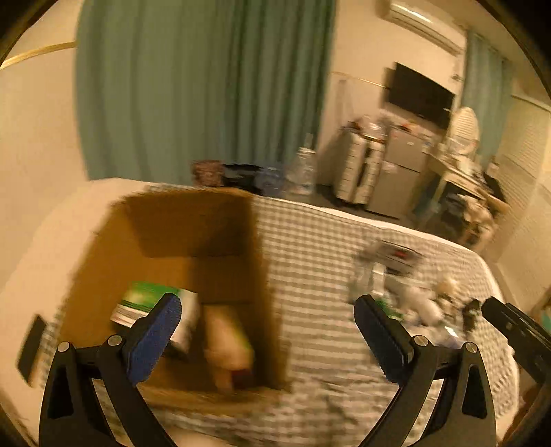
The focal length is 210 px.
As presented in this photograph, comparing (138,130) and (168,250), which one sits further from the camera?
(138,130)

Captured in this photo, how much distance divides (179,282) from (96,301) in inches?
6.37

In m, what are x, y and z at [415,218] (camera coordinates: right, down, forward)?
(1.500, -0.166, 1.762)

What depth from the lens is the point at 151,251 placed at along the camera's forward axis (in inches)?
14.22

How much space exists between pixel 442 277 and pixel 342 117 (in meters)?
1.720

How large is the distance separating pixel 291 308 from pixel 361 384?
0.174 m

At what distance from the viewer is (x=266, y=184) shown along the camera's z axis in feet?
5.362

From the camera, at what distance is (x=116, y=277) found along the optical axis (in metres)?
0.253

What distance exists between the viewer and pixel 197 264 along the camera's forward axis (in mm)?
375

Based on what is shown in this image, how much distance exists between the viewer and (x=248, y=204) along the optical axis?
305 millimetres

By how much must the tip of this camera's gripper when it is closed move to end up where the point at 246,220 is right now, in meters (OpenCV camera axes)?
(-0.032, -0.057, 0.196)

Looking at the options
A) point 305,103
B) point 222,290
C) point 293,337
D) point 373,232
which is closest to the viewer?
point 293,337

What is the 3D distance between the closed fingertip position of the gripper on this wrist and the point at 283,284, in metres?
0.245

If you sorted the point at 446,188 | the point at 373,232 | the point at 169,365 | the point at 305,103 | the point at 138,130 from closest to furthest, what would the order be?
the point at 169,365, the point at 373,232, the point at 138,130, the point at 446,188, the point at 305,103

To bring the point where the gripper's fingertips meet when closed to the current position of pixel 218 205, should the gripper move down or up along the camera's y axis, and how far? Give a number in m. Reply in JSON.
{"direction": "up", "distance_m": 0.081}

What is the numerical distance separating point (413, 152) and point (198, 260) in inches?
69.68

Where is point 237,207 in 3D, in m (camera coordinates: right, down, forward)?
(-0.045, -0.043, 0.319)

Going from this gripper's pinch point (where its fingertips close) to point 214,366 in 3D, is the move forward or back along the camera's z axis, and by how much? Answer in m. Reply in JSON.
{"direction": "forward", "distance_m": 0.061}

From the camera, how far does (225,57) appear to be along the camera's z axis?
1365 mm

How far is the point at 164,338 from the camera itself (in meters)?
0.081

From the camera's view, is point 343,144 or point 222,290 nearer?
point 222,290

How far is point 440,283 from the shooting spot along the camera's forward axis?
0.346 m

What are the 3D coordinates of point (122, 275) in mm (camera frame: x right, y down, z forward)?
(-223, 62, 267)

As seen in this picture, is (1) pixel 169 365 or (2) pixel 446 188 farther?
(2) pixel 446 188

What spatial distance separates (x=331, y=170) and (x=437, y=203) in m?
1.087

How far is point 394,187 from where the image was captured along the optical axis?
1535 mm

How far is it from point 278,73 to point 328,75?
0.452 meters
